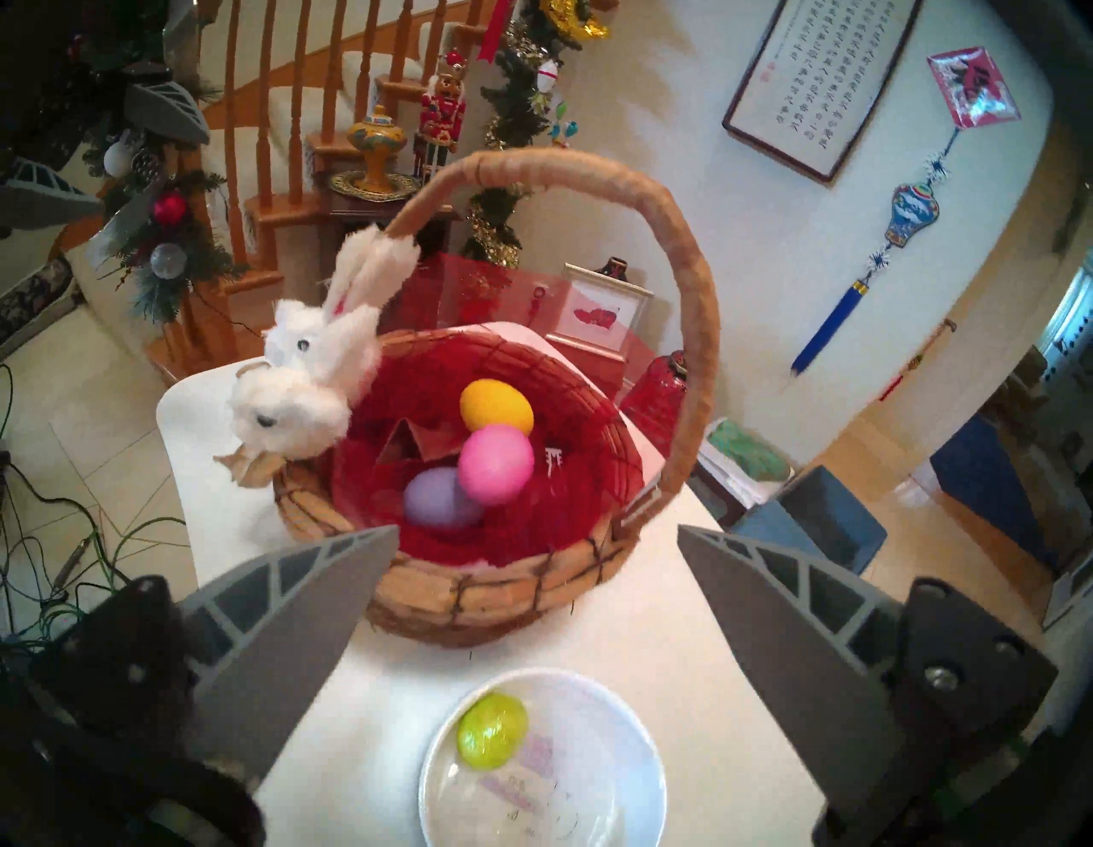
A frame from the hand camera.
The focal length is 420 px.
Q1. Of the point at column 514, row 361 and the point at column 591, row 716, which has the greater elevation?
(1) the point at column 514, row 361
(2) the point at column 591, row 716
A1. (1)

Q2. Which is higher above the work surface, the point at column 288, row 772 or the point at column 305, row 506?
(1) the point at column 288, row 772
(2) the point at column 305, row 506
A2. (2)

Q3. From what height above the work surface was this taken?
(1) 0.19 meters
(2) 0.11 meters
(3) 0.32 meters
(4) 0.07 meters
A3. (3)

